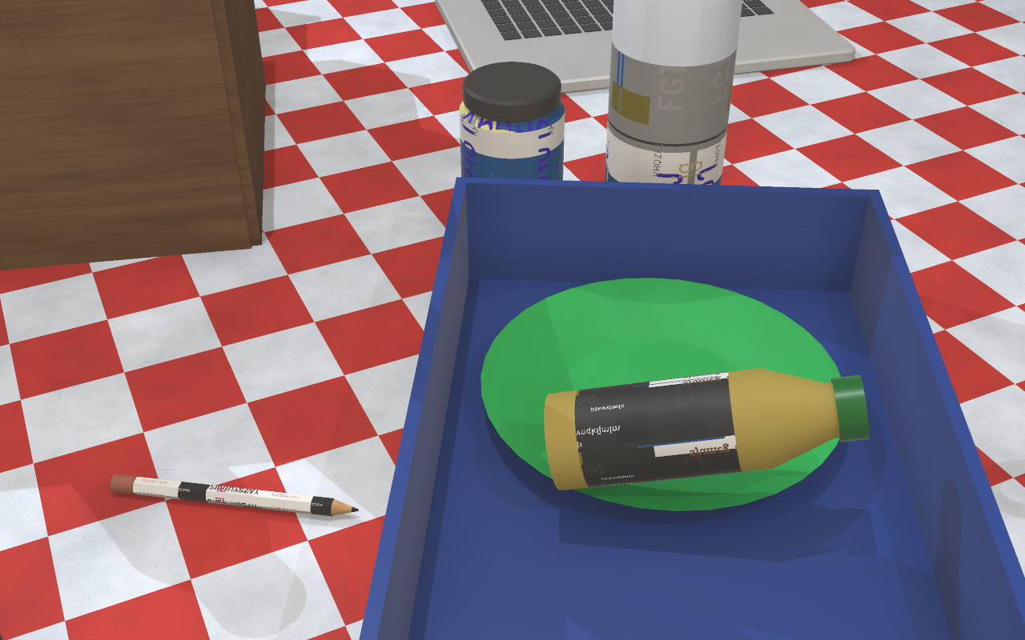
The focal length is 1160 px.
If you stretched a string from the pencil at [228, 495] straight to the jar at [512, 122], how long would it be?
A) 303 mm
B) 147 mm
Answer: A
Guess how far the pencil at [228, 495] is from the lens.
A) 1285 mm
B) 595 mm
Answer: B
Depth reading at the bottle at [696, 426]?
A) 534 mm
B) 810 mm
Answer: A
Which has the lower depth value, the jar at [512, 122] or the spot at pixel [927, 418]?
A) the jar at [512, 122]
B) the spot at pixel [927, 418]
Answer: B
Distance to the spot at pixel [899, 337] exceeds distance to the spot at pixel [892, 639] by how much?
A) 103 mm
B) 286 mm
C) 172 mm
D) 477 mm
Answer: A
